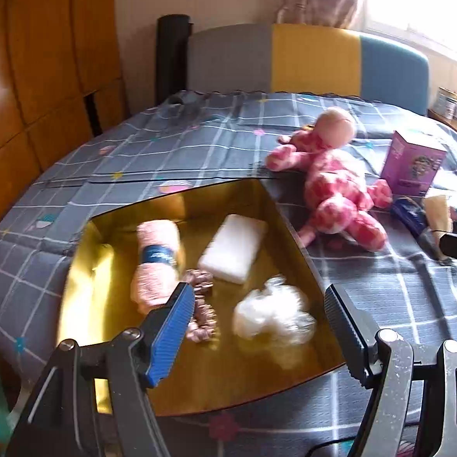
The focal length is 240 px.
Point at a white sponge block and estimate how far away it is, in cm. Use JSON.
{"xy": [233, 246], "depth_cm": 29.1}
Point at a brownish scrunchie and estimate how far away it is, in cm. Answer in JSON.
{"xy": [203, 301], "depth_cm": 24.2}
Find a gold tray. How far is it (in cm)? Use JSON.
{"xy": [81, 301], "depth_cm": 23.1}
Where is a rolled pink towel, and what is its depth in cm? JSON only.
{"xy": [155, 258], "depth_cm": 25.7}
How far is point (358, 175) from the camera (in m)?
0.310
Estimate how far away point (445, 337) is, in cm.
20.0
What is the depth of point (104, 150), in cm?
58.6
